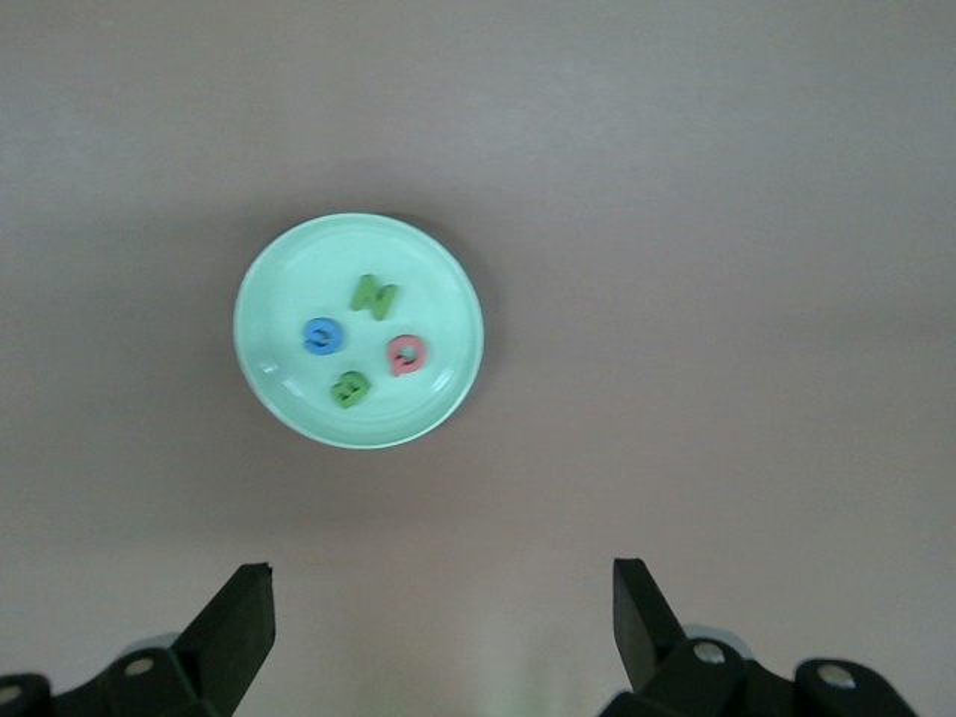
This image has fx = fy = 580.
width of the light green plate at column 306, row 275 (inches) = 8
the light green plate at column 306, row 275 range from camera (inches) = 19
